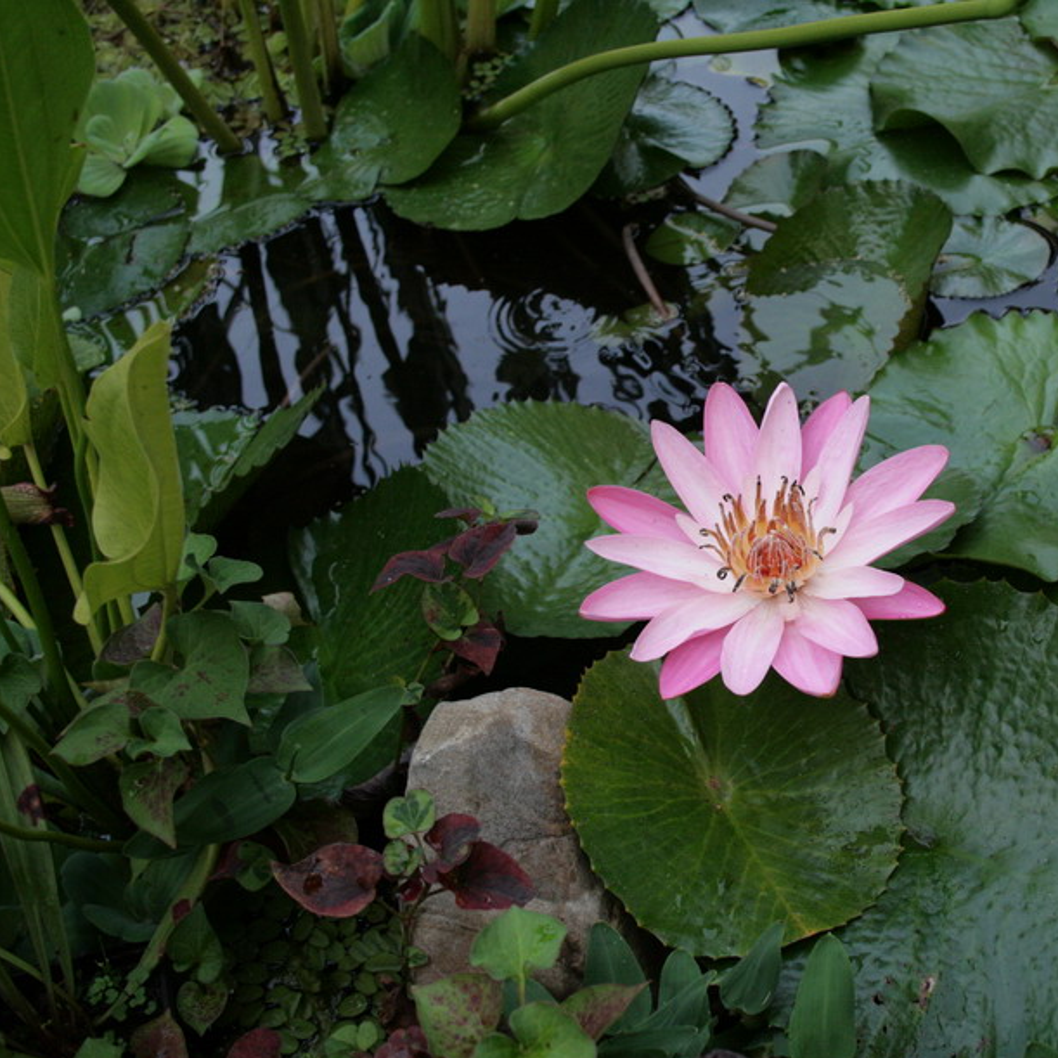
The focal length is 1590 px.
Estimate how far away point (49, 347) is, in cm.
66.1
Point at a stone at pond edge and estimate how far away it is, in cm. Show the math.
Pixel: (509, 816)
Edge pixels: (489, 695), (548, 989)
Size in pixels = √((548 − 489)² + (989 − 695)²) = 300 px
Physical size ≈ 12.8 cm
Distance = focal length × physical size / size in pixels = 1590 × 12.8 / 300 = 67.8 cm
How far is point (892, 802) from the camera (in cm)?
66.6
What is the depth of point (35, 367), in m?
0.669
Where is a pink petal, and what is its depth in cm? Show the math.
Pixel: (660, 558)
Edge pixels: (587, 539), (729, 584)
Size in pixels = √((729 − 587)² + (584 − 539)²) = 149 px
Physical size ≈ 6.3 cm
Distance = focal length × physical size / size in pixels = 1590 × 6.3 / 149 = 67.2 cm
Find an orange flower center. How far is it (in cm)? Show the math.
Pixel: (767, 541)
Edge pixels: (757, 482), (788, 599)
Size in pixels = √((788 − 757)² + (599 − 482)²) = 121 px
Physical size ≈ 5.1 cm
Distance = focal length × physical size / size in pixels = 1590 × 5.1 / 121 = 67.0 cm
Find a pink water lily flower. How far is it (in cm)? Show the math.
Pixel: (764, 544)
Edge pixels: (587, 617), (948, 458)
Size in pixels = √((948 − 587)² + (617 − 458)²) = 394 px
Physical size ≈ 16.7 cm
Distance = focal length × physical size / size in pixels = 1590 × 16.7 / 394 = 67.4 cm
